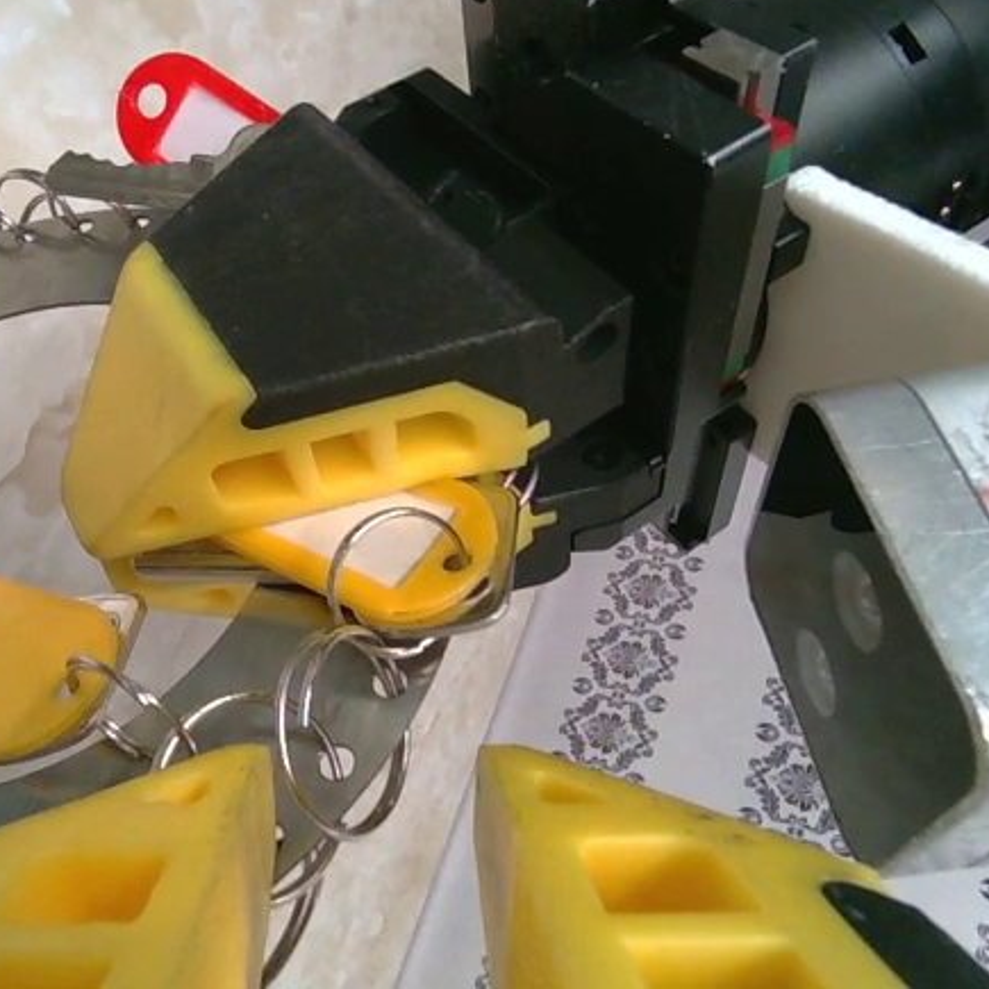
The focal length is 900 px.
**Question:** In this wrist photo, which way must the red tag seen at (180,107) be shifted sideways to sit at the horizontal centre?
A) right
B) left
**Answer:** A)

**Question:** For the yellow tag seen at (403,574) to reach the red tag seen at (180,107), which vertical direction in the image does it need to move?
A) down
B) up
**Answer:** B)

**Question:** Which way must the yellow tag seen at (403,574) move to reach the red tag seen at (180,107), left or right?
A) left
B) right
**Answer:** A)

